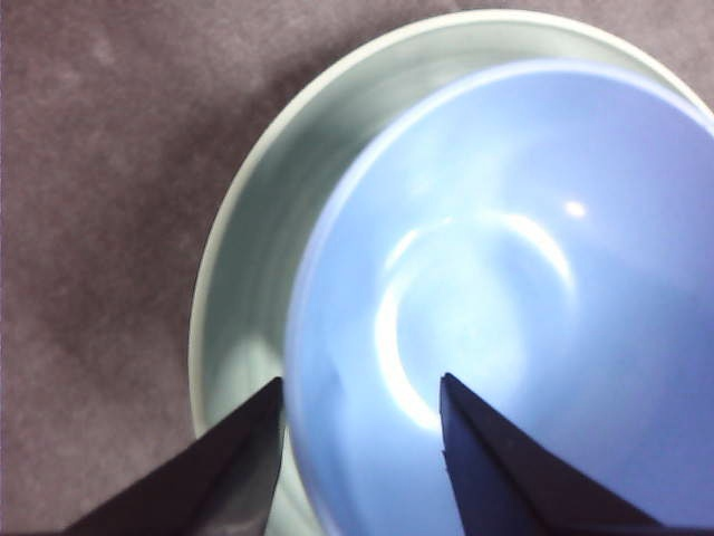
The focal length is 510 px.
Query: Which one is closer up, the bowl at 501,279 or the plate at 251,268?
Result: It looks like the plate is nearer.
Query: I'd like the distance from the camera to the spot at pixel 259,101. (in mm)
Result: Somewhere near 158 millimeters.
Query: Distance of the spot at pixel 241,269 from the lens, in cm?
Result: Looks like 14.0 centimeters.
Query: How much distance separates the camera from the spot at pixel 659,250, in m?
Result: Estimated at 0.152 meters.
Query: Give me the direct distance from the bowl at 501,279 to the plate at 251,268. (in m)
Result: About 0.080 meters apart.
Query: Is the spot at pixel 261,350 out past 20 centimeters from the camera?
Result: No.
